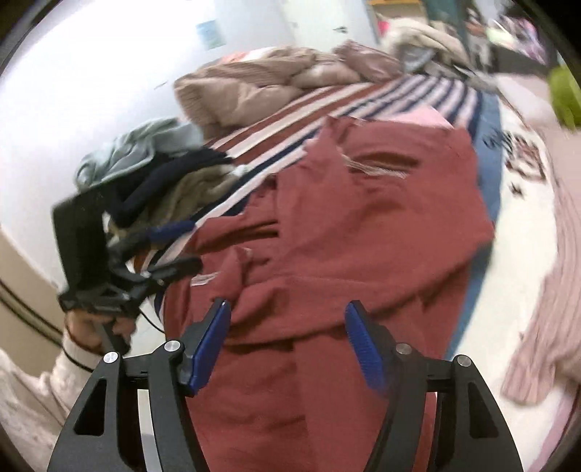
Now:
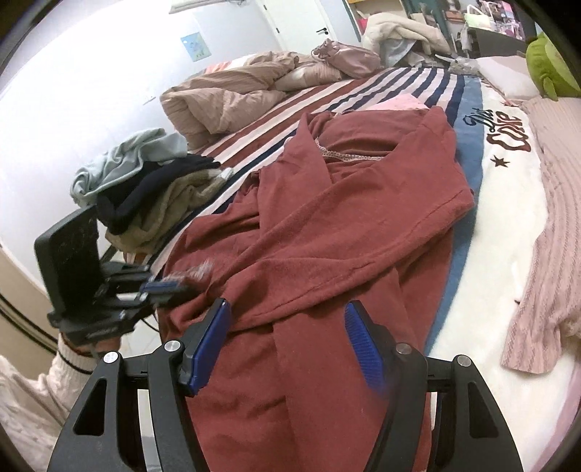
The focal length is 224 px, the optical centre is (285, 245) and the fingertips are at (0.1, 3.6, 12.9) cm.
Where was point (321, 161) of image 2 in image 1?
[345, 172]
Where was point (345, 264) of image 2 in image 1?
[368, 287]
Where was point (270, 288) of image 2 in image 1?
[291, 304]
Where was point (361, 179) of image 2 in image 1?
[385, 198]
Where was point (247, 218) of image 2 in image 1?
[264, 224]
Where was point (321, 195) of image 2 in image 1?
[345, 210]
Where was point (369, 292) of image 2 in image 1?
[392, 317]
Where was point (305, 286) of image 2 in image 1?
[327, 306]
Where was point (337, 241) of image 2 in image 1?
[361, 261]
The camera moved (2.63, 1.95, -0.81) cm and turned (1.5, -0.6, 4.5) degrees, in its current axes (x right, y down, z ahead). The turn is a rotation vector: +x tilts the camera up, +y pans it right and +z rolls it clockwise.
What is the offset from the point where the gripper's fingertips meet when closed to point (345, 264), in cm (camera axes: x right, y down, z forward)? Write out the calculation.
Same point in image 1: (368, 287)
Lens distortion: too large to triangulate
Depth by eye: about 18.2 cm
Right of the camera = (x - centre x) * depth / focal length = (345 - 285) * 18.2 / 224 = 4.9 cm
Down from the camera = (y - centre y) * depth / focal length = (264 - 245) * 18.2 / 224 = 1.5 cm
From the fingertips = (right, down, depth) - fingertips = (4.9, 1.5, 18.2) - (0.1, 3.6, 12.9) = (4.8, -2.1, 5.3) cm
Would the fingertips close on that exact spot? no
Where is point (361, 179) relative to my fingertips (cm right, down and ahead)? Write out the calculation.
Same point in image 1: (385, 198)
Lens distortion: too large to triangulate
Depth by eye: about 25.7 cm
Right of the camera: about 9.3 cm
Down from the camera: about -8.1 cm
From the fingertips = (right, down, depth) - fingertips = (9.3, -8.1, 25.7) - (0.1, 3.6, 12.9) = (9.2, -11.7, 12.8) cm
Would the fingertips close on that exact spot? no
